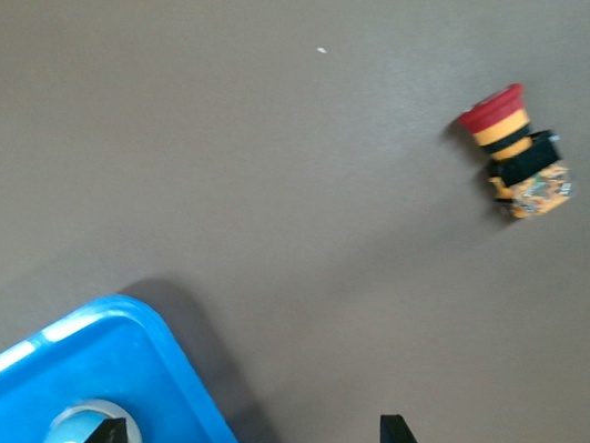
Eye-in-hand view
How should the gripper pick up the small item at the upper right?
Gently, across its narrow middle

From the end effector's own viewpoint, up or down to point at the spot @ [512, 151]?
up

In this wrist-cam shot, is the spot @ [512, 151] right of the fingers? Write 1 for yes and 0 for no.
1

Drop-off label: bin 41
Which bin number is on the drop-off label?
Bin 41

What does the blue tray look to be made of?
Glossy plastic

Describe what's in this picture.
A plain grey surface with a small red, yellow and black object at the upper right, the corner of a blue tray holding something round at the lower left, and dark gripper tips at the bottom edge.

